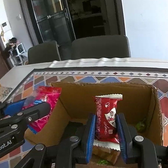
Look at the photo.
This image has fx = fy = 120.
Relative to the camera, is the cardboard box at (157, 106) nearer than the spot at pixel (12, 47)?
yes
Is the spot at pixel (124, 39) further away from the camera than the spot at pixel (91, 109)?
yes
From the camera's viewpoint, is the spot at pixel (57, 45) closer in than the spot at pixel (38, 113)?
no
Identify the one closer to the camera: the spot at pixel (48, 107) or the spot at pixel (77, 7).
spot at pixel (48, 107)
